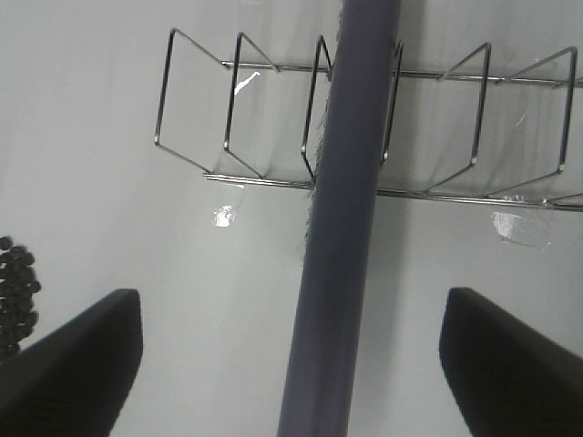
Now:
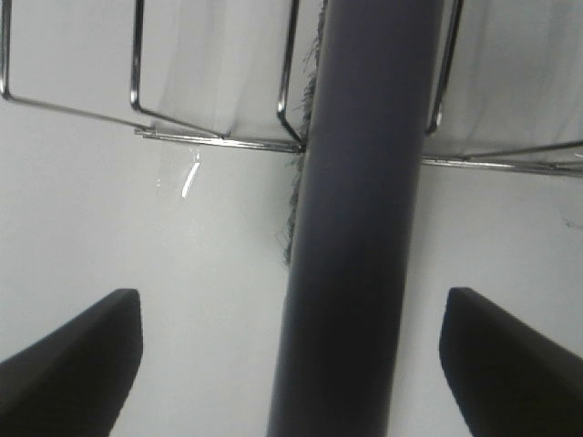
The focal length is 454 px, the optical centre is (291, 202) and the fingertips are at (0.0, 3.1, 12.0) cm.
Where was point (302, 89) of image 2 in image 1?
[315, 147]
